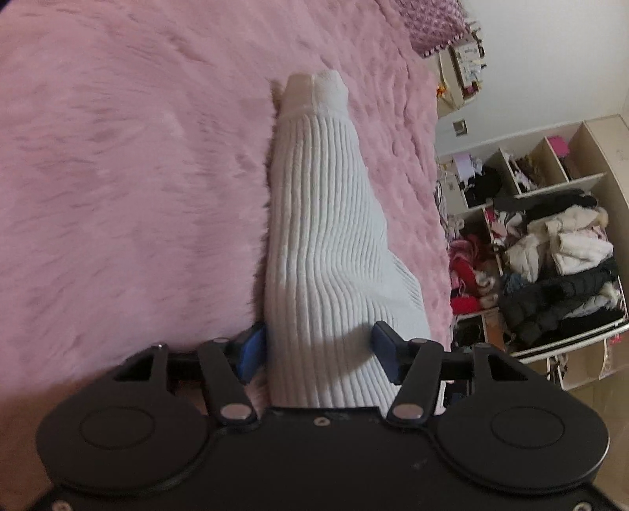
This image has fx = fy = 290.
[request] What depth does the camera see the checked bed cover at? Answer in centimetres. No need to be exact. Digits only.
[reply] can't see any checked bed cover
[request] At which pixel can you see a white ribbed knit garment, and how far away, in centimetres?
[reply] column 319, row 244, 15 cm
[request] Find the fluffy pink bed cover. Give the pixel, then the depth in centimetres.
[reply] column 130, row 165, 9 cm
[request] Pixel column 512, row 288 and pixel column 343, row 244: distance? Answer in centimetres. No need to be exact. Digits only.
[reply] 211
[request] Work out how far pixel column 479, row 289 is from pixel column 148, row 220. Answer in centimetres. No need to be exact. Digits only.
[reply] 223
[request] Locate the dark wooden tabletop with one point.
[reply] dark wooden tabletop not found
